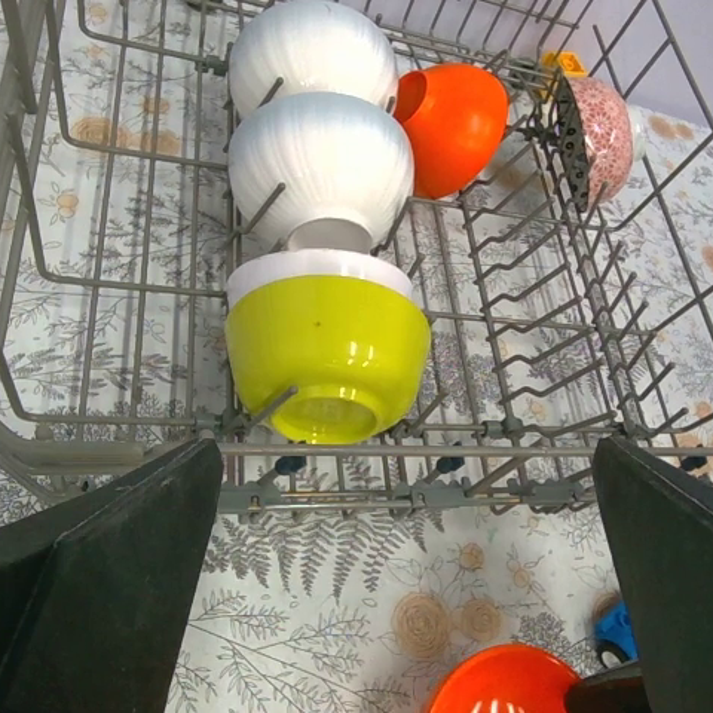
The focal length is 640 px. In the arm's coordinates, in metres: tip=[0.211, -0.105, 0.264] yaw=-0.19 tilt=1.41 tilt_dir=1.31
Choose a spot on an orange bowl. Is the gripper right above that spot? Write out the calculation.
Orange bowl: pixel (450, 100)
Going straight down, the gripper lands at: (239, 609)
Error right in the image ~ 0.088 m
Error up in the image ~ 0.346 m
Image right, in the arm's axes = (cos(yaw), sin(yaw)) = (cos(-0.19), sin(-0.19)) = (0.982, -0.189)
Image up, in the arm's axes = (-sin(yaw), cos(yaw)) = (0.189, 0.982)
Move = error right * image right + error up * image up = 0.088 * (0.982, -0.189) + 0.346 * (0.189, 0.982) = (0.152, 0.323) m
Target = tip + move = (0.211, -0.105) + (0.152, 0.323) = (0.363, 0.218) m
Distance to move = sqrt(0.152**2 + 0.323**2) = 0.357 m
Lined up (within 0.02 m)? 0.357 >= 0.02, so no
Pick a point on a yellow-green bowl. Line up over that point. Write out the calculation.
Yellow-green bowl: pixel (327, 334)
Going straight down, the gripper lands at: (239, 609)
Error right in the image ~ 0.007 m
Error up in the image ~ 0.106 m
Image right, in the arm's axes = (cos(yaw), sin(yaw)) = (cos(-0.19), sin(-0.19)) = (0.982, -0.189)
Image up, in the arm's axes = (-sin(yaw), cos(yaw)) = (0.189, 0.982)
Move = error right * image right + error up * image up = 0.007 * (0.982, -0.189) + 0.106 * (0.189, 0.982) = (0.027, 0.103) m
Target = tip + move = (0.211, -0.105) + (0.027, 0.103) = (0.238, -0.002) m
Distance to move = sqrt(0.027**2 + 0.103**2) = 0.106 m
Already lined up (within 0.02 m)? 0.106 >= 0.02, so no
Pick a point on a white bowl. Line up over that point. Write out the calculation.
White bowl: pixel (309, 43)
Going straight down, the gripper lands at: (239, 609)
Error right in the image ~ -0.023 m (measured parallel to the ground, though from here the point appears right of the landing spot)
Error up in the image ~ 0.313 m
Image right, in the arm's axes = (cos(yaw), sin(yaw)) = (cos(-0.19), sin(-0.19)) = (0.982, -0.189)
Image up, in the arm's axes = (-sin(yaw), cos(yaw)) = (0.189, 0.982)
Move = error right * image right + error up * image up = -0.023 * (0.982, -0.189) + 0.313 * (0.189, 0.982) = (0.037, 0.312) m
Target = tip + move = (0.211, -0.105) + (0.037, 0.312) = (0.248, 0.207) m
Distance to move = sqrt(0.037**2 + 0.312**2) = 0.314 m
Already lined up (within 0.02 m)? 0.314 >= 0.02, so no
